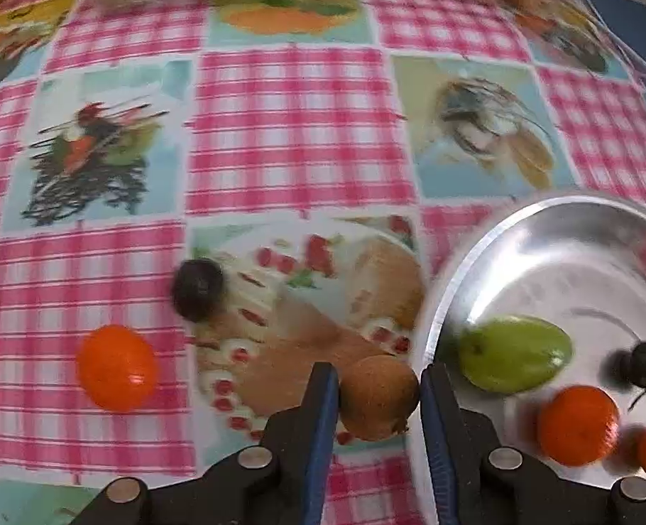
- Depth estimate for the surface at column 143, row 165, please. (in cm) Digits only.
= 22.5
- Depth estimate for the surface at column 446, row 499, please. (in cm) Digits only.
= 7.3
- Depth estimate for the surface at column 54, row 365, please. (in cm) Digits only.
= 18.1
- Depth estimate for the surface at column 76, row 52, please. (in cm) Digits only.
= 25.3
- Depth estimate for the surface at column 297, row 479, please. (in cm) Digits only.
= 7.4
